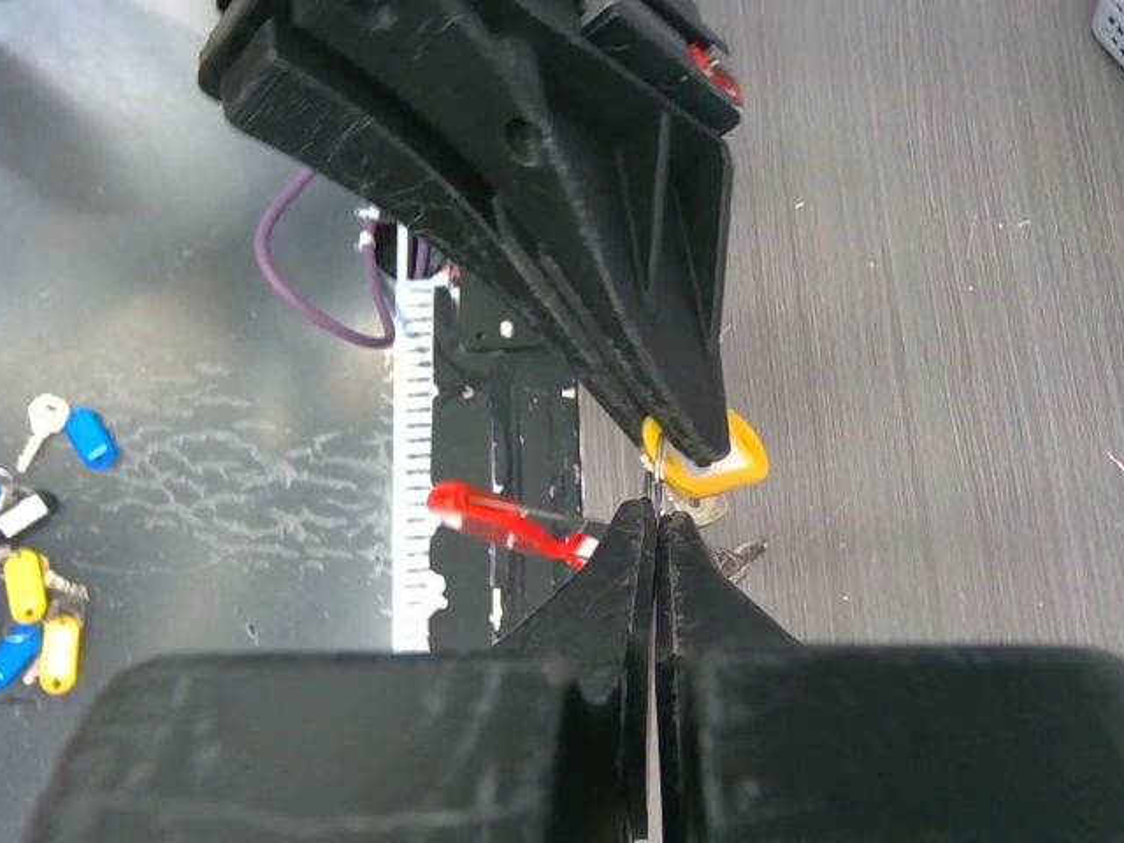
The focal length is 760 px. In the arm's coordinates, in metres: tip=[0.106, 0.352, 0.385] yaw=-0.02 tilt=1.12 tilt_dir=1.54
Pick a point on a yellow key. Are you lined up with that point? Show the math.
Yellow key: at (740, 469)
Where the gripper would land if lowered vertically: (655, 592)
Offset right in the picture ≈ 0.021 m
Offset up in the picture ≈ 0.017 m
Picture right, in the arm's axes = (cos(yaw), sin(yaw)) = (cos(-0.02), sin(-0.02)) = (1.000, -0.020)
Picture up, in the arm's axes = (-sin(yaw), cos(yaw)) = (0.020, 1.000)
Move = offset right × picture right + offset up × picture up = 0.021 × (1.000, -0.020) + 0.017 × (0.020, 1.000) = (0.021, 0.017) m
Goal = tip + move = (0.106, 0.352) + (0.021, 0.017) = (0.127, 0.369) m
Distance to move = √(0.021² + 0.017²) = 0.027 m
Lined up (within 0.02 m)? 0.027 ≥ 0.02, so no
